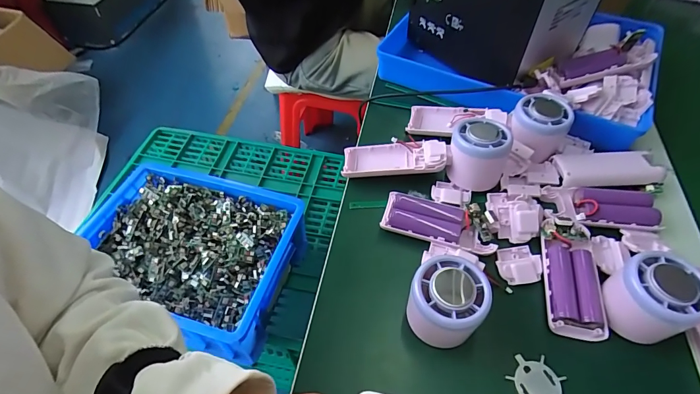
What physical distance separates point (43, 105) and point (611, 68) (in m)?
1.546

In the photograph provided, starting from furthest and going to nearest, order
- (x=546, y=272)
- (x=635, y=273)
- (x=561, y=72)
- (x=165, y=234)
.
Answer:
(x=165, y=234) → (x=561, y=72) → (x=546, y=272) → (x=635, y=273)

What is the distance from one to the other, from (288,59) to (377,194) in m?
0.518

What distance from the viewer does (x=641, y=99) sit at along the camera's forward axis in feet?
1.331

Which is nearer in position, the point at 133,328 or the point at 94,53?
the point at 133,328

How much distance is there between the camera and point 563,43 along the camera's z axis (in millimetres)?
438

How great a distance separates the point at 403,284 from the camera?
36.5 centimetres

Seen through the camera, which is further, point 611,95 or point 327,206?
point 327,206

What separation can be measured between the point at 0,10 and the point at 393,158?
165.1 centimetres

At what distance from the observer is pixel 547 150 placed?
395mm

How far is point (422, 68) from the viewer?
460mm

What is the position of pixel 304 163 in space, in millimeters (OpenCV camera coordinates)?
(-105, -77, 878)

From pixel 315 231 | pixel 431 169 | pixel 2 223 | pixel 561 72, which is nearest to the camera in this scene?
pixel 2 223

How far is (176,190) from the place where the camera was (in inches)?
26.97

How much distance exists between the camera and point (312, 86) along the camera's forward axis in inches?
32.48

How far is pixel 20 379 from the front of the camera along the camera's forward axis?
21.7 centimetres

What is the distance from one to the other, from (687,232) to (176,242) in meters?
0.673

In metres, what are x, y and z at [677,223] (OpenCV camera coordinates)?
(0.317, 0.026, 0.365)

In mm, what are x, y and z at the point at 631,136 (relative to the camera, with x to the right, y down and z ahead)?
(294, -64, 394)

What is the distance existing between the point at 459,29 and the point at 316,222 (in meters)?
0.468

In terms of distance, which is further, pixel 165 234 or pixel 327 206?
pixel 327 206

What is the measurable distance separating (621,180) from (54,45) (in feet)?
5.696

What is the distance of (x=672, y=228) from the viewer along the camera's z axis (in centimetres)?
36.1
